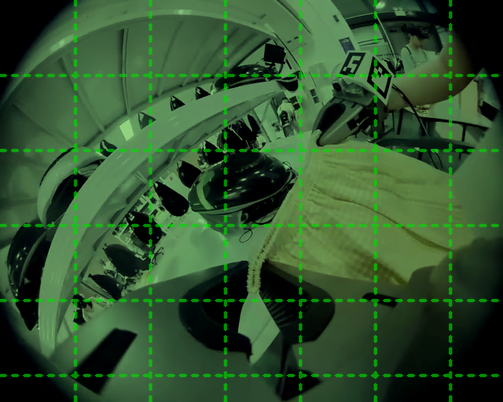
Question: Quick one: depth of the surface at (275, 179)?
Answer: approx. 42.9 centimeters

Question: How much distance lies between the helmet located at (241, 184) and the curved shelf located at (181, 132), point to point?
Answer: approx. 25.2 centimeters

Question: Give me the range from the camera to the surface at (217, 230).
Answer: approx. 49.4 centimeters

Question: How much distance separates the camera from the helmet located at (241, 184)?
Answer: approx. 40.9 centimeters

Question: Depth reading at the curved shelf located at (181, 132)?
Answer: approx. 18.4 centimeters

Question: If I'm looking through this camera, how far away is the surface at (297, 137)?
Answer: approx. 96.5 centimeters

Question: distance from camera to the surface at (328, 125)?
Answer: approx. 18.6 centimeters

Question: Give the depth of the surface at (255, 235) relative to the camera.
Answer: approx. 44.7 centimeters

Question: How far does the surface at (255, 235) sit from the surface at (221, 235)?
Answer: approx. 19.5 centimeters

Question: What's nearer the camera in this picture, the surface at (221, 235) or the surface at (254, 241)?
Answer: the surface at (254, 241)

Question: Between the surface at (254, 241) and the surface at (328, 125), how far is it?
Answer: approx. 40.9 centimeters

